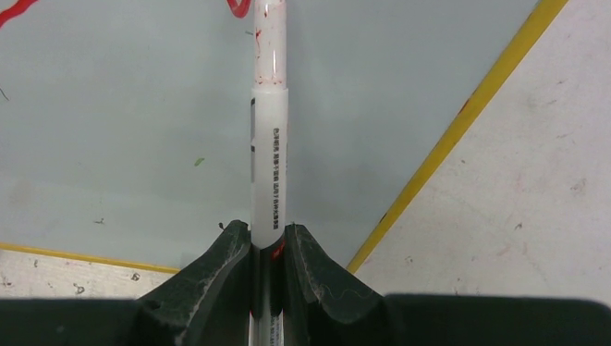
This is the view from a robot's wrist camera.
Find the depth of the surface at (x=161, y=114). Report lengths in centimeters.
Looks like 14 cm.
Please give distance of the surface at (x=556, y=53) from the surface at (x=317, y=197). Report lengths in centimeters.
About 24 cm.
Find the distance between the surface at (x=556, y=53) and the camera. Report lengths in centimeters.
Around 31 cm.
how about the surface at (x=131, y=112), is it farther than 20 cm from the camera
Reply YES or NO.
NO.
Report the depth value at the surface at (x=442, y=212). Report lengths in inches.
Somewhere near 12 in.
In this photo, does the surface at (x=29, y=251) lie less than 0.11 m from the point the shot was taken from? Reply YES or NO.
NO.
